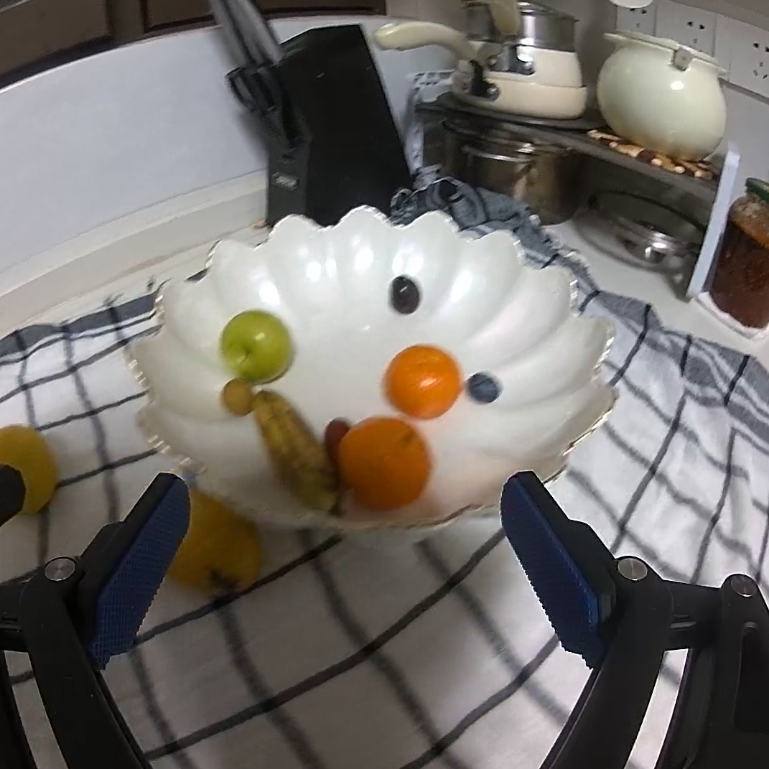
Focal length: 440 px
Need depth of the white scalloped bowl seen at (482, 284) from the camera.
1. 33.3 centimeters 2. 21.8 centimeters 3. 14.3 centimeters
1
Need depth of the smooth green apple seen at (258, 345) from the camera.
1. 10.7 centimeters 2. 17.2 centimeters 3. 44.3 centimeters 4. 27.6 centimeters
4
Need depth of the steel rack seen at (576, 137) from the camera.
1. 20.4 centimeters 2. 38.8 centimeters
2
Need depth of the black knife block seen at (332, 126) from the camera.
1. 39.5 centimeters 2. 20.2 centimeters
1
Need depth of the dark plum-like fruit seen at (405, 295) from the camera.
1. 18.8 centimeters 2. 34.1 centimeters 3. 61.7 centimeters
2
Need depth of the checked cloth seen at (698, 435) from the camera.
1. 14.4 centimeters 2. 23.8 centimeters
2
